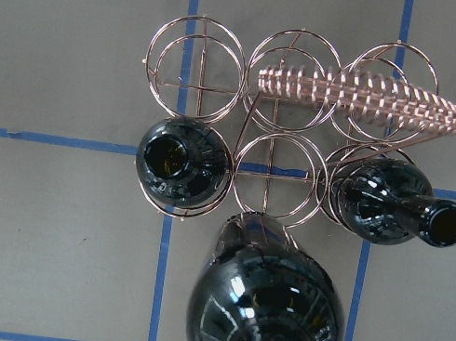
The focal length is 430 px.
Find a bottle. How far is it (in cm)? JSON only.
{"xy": [384, 201], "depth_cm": 32.6}
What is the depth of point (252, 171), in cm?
49.5
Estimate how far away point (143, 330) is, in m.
0.517
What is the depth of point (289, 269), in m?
0.185
